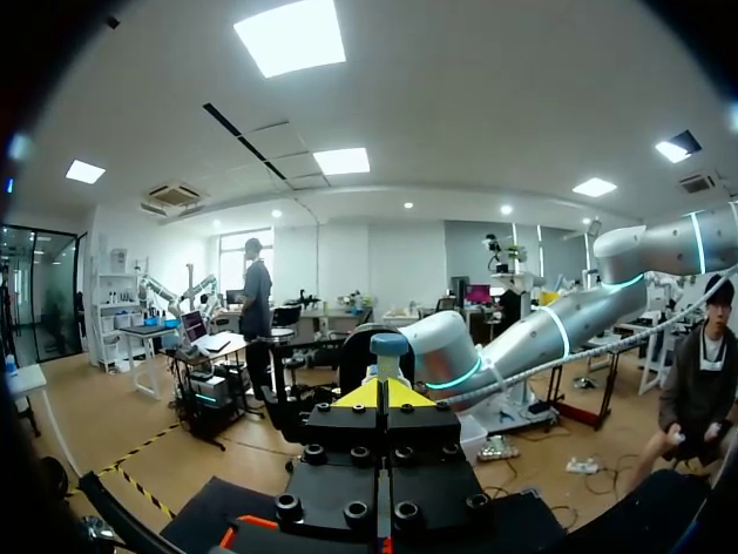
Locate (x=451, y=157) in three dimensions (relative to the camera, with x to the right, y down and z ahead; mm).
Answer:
(947, -1418, 2585)

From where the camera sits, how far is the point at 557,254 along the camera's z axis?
15.223 feet

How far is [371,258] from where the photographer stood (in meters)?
4.86

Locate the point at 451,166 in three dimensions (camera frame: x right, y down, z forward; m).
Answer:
(1.009, -1.403, 2.782)

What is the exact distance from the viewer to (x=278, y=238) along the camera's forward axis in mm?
4962

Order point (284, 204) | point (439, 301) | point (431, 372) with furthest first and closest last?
point (439, 301) → point (284, 204) → point (431, 372)

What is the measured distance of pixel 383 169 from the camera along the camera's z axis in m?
2.98

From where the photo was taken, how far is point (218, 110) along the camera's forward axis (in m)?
1.43

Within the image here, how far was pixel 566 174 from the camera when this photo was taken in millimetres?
2379

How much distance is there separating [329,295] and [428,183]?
2.76 m

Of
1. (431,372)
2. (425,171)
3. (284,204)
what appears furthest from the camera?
(284,204)

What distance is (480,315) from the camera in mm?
4238

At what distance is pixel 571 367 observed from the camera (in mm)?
2460

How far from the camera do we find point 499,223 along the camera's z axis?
194.26 inches

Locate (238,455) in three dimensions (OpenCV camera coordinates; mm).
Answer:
(-955, 1253, 1252)

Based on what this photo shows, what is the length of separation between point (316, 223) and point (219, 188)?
7.379ft

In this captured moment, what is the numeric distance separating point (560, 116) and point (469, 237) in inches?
143.26

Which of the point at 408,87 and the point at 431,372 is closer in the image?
the point at 431,372

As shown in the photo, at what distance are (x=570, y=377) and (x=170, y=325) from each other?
15.959 ft

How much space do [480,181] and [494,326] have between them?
2.52m

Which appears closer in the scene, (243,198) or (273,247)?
(243,198)

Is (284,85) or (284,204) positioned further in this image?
(284,204)

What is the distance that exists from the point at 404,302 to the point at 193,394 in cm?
398.8
